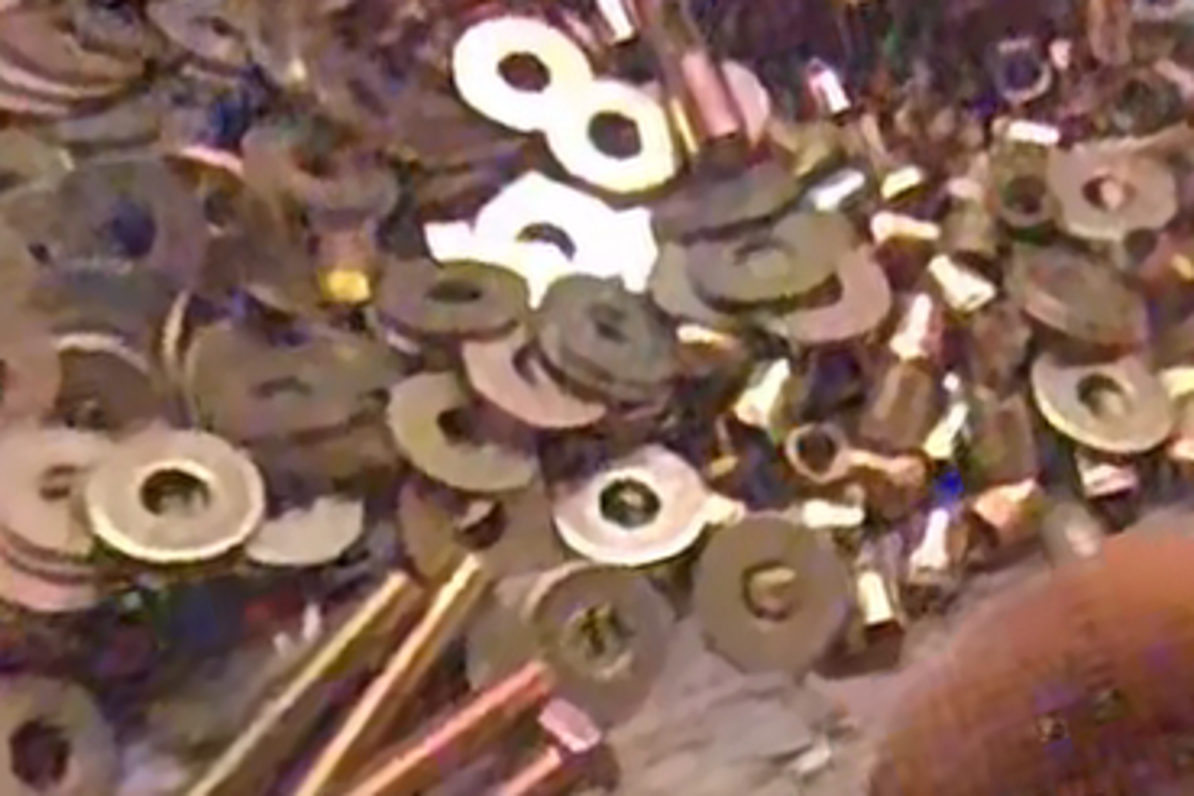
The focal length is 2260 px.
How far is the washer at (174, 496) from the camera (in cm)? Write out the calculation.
Edge pixels: (80, 496), (267, 496)
True size ≈ 2.3 cm
Size in pixels = 267 − 80 = 187 px
Distance from the camera = focal length × true size ÷ size in pixels = 2260 × 2.3 ÷ 187 = 27.8 cm
